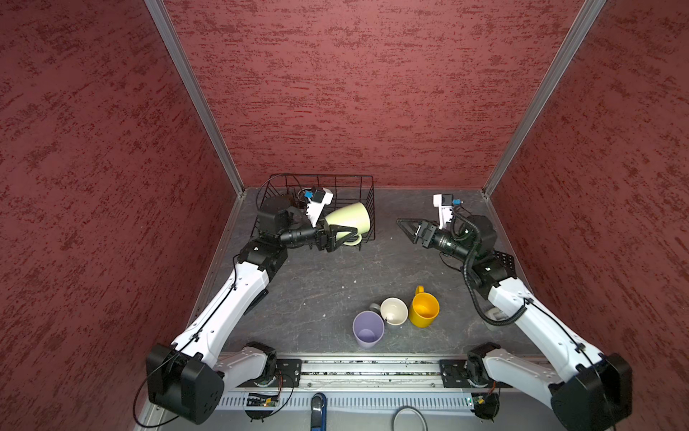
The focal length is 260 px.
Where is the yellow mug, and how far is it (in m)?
(424, 308), 0.864 m
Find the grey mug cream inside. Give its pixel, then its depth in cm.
(395, 310), 85.9 cm
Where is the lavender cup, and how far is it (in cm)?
(368, 328), 83.1 cm
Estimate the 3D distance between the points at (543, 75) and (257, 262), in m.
1.074
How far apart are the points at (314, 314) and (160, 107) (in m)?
0.785
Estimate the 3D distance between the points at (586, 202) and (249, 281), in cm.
92.7
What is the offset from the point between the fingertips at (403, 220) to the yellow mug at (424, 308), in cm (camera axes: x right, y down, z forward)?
9.7, 29.6, 14.1
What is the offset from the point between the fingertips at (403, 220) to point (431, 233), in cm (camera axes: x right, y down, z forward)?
5.1, 3.0, -8.8
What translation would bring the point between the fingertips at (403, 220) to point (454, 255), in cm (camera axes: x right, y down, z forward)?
10.8, 8.4, -9.0
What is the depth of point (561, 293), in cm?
84.4
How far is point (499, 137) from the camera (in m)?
1.063
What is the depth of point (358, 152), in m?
1.110
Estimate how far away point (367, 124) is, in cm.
100.4
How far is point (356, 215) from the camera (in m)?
0.662
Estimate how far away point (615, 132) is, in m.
0.673
